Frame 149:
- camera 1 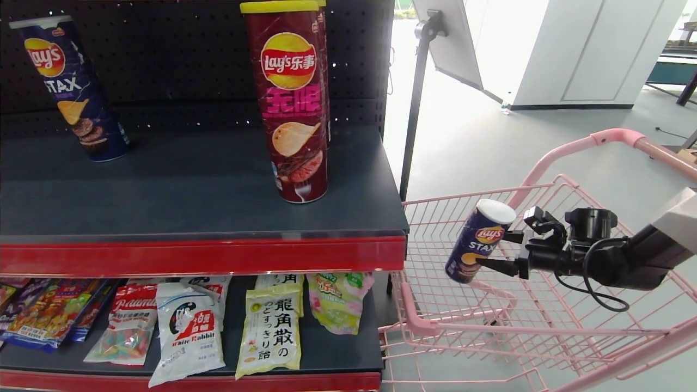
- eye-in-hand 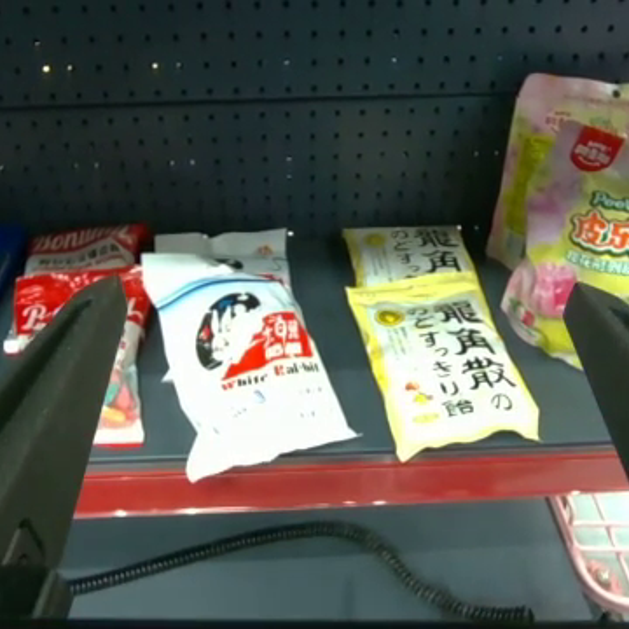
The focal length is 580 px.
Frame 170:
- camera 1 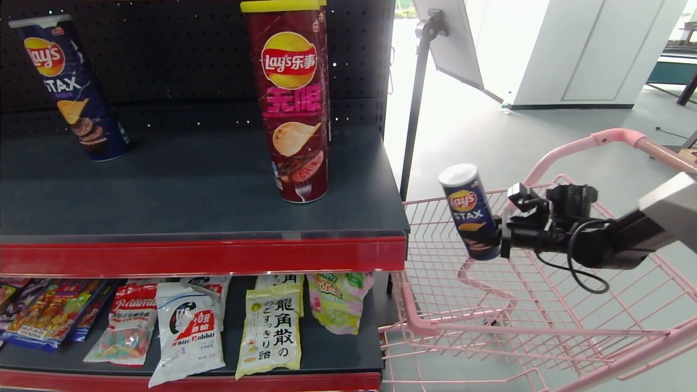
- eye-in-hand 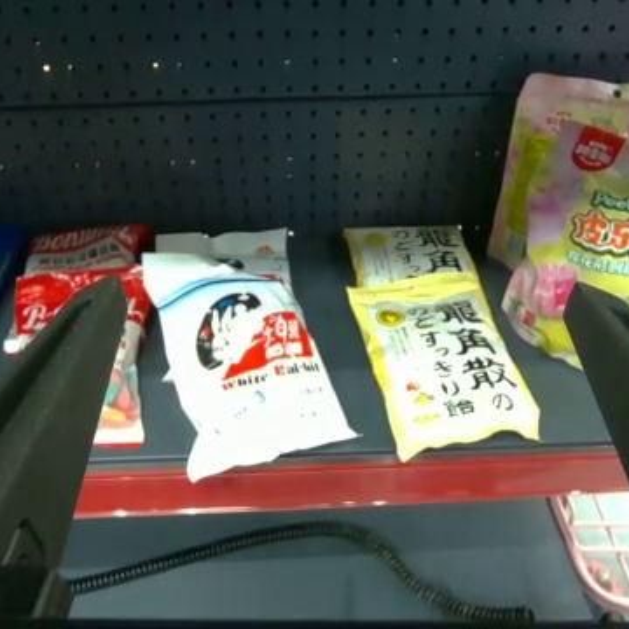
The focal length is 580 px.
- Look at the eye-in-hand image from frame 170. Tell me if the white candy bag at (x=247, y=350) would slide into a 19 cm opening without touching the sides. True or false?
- True
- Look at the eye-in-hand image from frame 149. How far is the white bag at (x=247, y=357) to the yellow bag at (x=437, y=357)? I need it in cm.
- Roughly 16.5 cm.
